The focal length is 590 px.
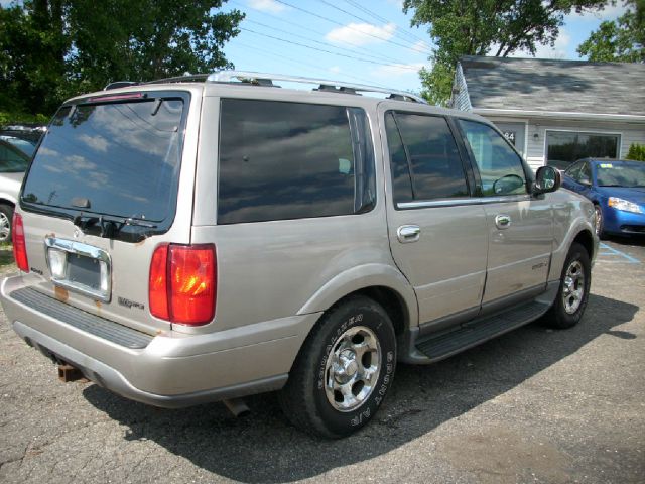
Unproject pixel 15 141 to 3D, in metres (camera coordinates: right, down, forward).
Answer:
(-5.01, -1.64, 9.62)

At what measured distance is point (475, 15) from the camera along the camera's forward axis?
29719 mm

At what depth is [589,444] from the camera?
3.34 metres

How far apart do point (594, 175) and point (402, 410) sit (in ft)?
31.8

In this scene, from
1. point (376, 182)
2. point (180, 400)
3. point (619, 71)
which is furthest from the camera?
point (619, 71)

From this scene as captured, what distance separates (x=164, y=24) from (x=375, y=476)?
24.5 m

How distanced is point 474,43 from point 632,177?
2126cm

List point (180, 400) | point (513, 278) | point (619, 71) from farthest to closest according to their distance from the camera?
point (619, 71) > point (513, 278) > point (180, 400)

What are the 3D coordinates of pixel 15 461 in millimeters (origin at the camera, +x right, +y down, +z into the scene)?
(-1568, 1120, 3012)

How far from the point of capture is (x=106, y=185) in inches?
116

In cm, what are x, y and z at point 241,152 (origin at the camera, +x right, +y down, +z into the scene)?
(-38, -42, 279)

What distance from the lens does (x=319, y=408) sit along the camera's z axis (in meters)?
3.12

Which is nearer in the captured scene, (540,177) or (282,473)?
(282,473)

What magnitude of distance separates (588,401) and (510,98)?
16169mm

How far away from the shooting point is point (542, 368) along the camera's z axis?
4504mm

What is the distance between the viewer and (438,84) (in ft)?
120

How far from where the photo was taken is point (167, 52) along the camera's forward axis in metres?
24.8

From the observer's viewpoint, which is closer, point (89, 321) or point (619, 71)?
point (89, 321)

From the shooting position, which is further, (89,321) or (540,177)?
(540,177)

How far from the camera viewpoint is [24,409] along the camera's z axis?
359 cm

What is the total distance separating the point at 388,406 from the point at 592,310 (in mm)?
3484

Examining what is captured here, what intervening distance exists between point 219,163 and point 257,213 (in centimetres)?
29

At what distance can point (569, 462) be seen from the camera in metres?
3.13
